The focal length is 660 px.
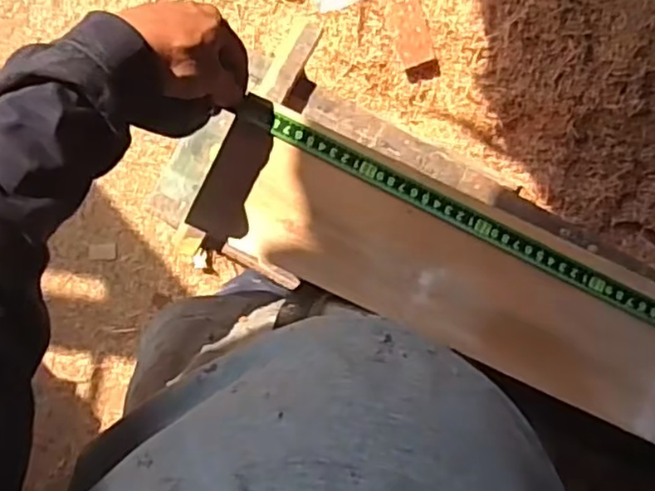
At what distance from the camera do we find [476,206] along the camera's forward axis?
513mm

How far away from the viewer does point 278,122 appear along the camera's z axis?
1.648ft

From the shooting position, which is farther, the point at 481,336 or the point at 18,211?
the point at 481,336

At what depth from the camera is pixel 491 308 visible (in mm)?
519

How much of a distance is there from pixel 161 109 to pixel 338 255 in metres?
0.173

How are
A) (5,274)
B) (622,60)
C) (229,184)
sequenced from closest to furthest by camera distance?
1. (5,274)
2. (229,184)
3. (622,60)

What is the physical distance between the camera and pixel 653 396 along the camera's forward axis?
52.3cm

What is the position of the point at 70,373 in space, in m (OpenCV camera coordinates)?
(-0.530, 0.259, 1.383)

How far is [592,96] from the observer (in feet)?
3.554

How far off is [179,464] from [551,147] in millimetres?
997

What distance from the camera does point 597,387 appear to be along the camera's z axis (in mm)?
521

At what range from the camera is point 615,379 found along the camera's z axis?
1.713 ft

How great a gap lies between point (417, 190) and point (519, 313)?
0.126 m

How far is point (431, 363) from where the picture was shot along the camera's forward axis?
15.33 inches

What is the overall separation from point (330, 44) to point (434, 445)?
102.4cm

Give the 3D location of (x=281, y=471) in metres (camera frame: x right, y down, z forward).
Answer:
(-0.019, 0.093, 0.280)

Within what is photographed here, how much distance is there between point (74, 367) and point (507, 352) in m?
1.100

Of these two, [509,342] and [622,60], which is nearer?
[509,342]

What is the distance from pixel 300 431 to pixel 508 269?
0.890 feet

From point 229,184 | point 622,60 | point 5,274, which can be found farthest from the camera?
point 622,60

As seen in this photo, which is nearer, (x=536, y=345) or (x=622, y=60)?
(x=536, y=345)

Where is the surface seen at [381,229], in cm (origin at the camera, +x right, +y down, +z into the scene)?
(4.3, -1.4, 51.1)

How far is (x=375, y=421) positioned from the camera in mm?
308
